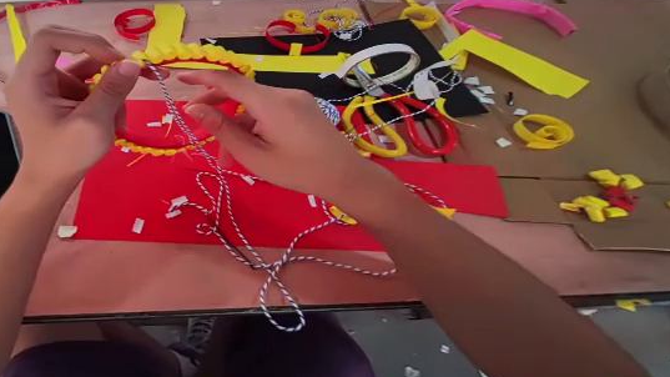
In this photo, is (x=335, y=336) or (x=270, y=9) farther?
(x=335, y=336)

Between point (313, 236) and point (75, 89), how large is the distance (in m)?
0.265

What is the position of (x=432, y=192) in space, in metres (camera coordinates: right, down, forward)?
(0.087, 0.001, 0.463)

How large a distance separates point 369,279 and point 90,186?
0.262 m

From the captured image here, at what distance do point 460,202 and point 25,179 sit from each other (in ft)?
1.286

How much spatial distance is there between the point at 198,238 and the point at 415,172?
0.774 feet

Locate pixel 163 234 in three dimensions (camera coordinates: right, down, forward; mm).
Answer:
(-144, 61, 350)

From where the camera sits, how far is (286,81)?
50.6 centimetres

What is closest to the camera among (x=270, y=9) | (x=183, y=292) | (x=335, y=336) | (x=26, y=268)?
(x=26, y=268)

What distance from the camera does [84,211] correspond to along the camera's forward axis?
1.094ft

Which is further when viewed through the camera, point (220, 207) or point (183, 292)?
point (220, 207)

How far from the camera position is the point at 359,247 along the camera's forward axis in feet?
1.335

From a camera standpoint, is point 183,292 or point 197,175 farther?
point 197,175

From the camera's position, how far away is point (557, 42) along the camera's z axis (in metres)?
0.677

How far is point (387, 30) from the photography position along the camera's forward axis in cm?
59.3

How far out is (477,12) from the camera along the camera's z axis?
694 mm

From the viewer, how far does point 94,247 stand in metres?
0.326

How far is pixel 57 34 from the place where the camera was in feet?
0.537

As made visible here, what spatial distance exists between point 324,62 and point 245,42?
0.114 metres

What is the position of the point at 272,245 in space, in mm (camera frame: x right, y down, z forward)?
(-53, 66, 379)

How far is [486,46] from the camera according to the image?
1.982 feet

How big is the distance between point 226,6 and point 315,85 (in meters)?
0.238

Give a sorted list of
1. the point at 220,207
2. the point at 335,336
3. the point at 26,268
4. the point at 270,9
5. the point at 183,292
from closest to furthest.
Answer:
the point at 26,268, the point at 183,292, the point at 220,207, the point at 270,9, the point at 335,336
